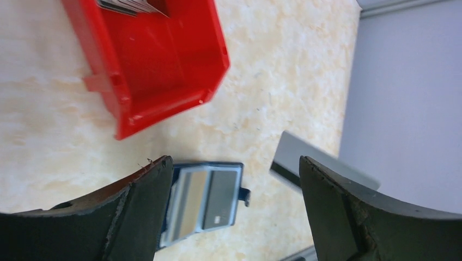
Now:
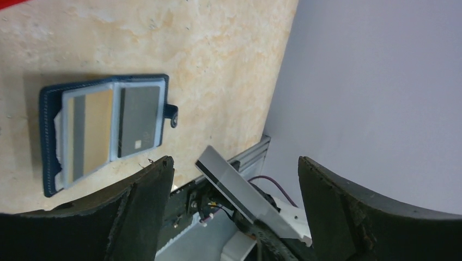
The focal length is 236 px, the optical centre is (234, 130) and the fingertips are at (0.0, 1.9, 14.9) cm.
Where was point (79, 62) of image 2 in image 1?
[189, 150]
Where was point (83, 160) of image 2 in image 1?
[180, 226]
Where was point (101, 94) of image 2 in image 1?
[200, 173]
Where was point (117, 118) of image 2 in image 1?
[206, 194]
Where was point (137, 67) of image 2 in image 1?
[222, 156]
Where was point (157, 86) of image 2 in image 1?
[235, 171]
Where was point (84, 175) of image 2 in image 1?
[178, 239]
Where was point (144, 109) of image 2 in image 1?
[225, 189]
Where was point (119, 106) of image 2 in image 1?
[208, 184]
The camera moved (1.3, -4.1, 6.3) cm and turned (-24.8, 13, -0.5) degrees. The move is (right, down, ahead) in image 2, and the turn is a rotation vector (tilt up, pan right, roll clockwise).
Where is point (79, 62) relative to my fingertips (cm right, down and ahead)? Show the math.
Same point in image 1: (189, 150)
Lens distortion: small
With the camera's turn undone = (189, 150) rotated by (24.8, -13, 0.5) degrees = (124, 41)
Parallax in x = 124 - 79 = 45 px
Pixels from centre = 124 - 234 = -110 px
Depth = (focal length · move right - pixels from centre · move ahead) / parallax = (236 · 1.3 - (-110) · 6.3) / 45 = (306.8 - (-693)) / 45 = 999.8 / 45 = 22.2 cm
Right of the camera ≈ -14.8 cm
Down from the camera ≈ -6.5 cm
Offset = (right, down, depth) - fingertips = (-14.8, -6.5, 22.2) - (0.0, 1.9, 14.9) = (-14.8, -8.4, 7.3) cm
Between the fingers? no
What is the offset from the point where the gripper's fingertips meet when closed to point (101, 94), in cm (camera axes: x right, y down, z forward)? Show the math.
Same point in image 1: (200, 173)
Lens distortion: small
With the camera's turn undone = (200, 173) rotated by (24.8, -13, 0.5) degrees = (141, 67)
Parallax in x = 141 - 101 = 40 px
Pixels from centre = 141 - 234 = -93 px
Depth = (focal length · move right - pixels from centre · move ahead) / parallax = (236 · 1.3 - (-93) · 6.3) / 40 = (306.8 - (-585.9)) / 40 = 892.7 / 40 = 22.3 cm
Right of the camera = (x - centre x) · depth / focal length = (101 - 234) · 22.3 / 236 = -12.6 cm
Down from the camera = (y - centre y) · depth / focal length = (94 - 130) · 22.3 / 236 = -3.4 cm
Offset = (right, down, depth) - fingertips = (-12.6, -3.4, 22.3) - (0.0, 1.9, 14.9) = (-12.6, -5.3, 7.4) cm
Between the fingers? no
